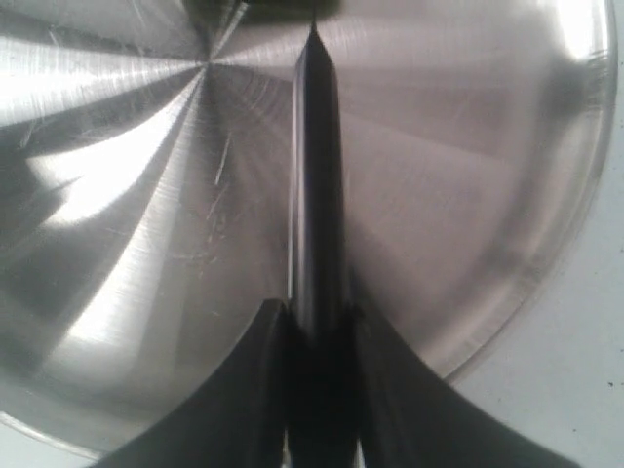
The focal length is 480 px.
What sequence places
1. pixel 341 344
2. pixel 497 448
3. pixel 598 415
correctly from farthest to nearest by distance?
pixel 598 415 → pixel 341 344 → pixel 497 448

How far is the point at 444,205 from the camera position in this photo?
0.168 m

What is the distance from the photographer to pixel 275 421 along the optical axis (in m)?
0.070

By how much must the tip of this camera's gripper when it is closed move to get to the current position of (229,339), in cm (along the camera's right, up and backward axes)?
(-3.0, -0.9, -4.6)

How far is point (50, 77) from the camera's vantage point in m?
0.176

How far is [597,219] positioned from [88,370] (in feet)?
0.603

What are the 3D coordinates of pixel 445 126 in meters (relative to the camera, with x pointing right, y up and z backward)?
(0.047, 0.031, -0.170)

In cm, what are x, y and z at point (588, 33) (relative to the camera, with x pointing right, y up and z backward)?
(9.8, 6.4, -17.1)

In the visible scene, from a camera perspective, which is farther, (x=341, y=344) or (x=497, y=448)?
(x=341, y=344)

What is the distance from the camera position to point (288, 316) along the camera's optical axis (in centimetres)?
11.0

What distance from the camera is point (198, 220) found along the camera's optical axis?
171 mm

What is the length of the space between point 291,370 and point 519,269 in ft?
0.362

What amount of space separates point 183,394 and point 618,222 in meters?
0.161

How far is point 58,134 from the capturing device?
0.175 metres

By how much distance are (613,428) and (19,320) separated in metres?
0.207

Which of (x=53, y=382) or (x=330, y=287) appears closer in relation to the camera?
(x=330, y=287)

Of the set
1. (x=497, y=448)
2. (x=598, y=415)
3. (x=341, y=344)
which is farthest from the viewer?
(x=598, y=415)

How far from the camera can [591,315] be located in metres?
0.165

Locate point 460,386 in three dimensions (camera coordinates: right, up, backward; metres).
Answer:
(0.051, -0.058, -0.164)

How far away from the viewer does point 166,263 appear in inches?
6.70

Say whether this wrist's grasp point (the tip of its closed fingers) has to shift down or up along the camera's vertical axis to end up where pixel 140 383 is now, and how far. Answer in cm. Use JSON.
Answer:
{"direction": "down", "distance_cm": 2.5}

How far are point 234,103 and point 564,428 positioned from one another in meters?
0.159

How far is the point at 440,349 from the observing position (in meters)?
0.165

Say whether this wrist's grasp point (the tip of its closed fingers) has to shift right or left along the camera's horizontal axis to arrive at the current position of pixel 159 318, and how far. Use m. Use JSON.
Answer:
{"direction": "left", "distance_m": 0.054}

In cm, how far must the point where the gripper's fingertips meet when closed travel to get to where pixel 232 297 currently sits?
5.6

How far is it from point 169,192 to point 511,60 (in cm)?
13.0
